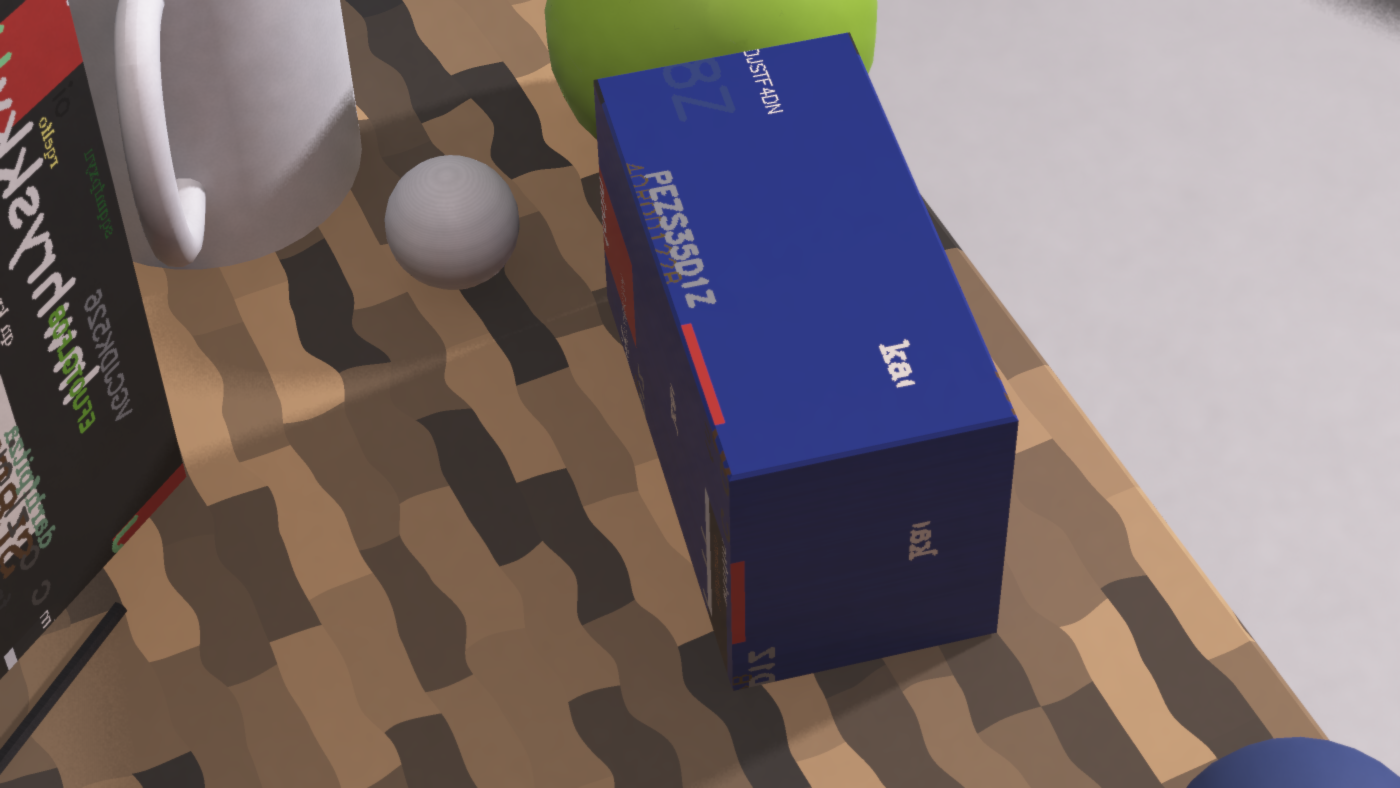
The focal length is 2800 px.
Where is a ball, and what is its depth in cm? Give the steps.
Pixel: (452, 222)
Opposite edges: (422, 162), (482, 282)
Apparent span = √((482 − 422)² + (282 − 162)²) = 134 px
Physical span ≈ 3.2 cm
Depth = focal length × physical span / apparent span = 2800 × 3.2 / 134 = 66.9 cm
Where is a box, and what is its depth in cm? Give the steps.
Pixel: (803, 360)
Opposite edges: (716, 57), (906, 652)
Apparent span = √((906 − 716)² + (652 − 57)²) = 625 px
Physical span ≈ 14.0 cm
Depth = focal length × physical span / apparent span = 2800 × 14.0 / 625 = 62.7 cm
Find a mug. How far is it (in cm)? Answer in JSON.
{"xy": [224, 122], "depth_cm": 66.2}
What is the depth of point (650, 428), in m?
0.655
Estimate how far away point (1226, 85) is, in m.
2.006
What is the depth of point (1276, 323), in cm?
185.5
